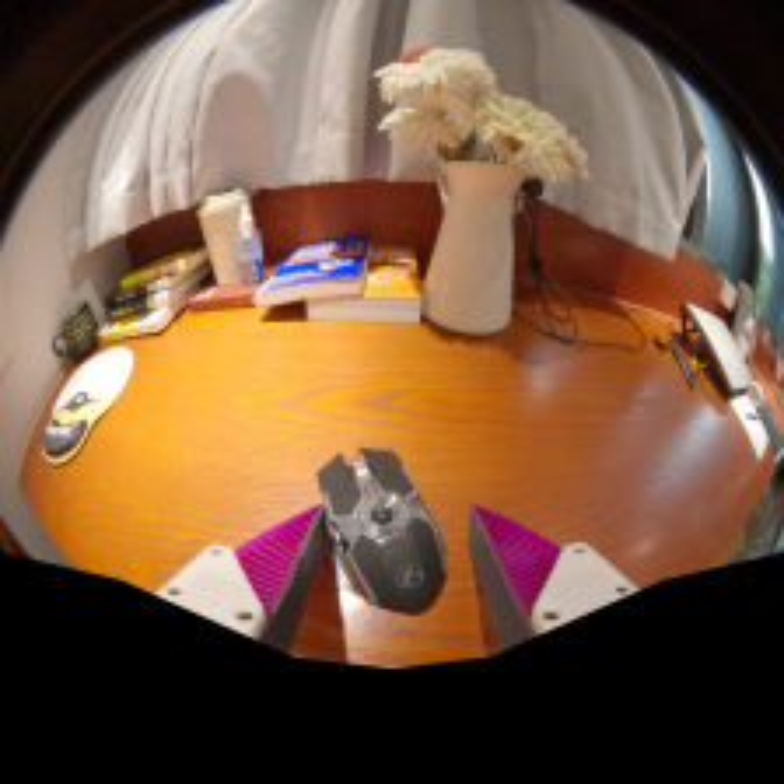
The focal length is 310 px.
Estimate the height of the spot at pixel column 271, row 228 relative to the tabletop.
9.3 cm
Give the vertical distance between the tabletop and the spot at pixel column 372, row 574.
2.8 cm
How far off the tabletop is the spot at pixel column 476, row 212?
15.6 cm
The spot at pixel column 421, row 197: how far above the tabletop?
14.4 cm
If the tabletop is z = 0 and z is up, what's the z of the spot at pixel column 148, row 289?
6.5 cm
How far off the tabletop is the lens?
20.6 cm
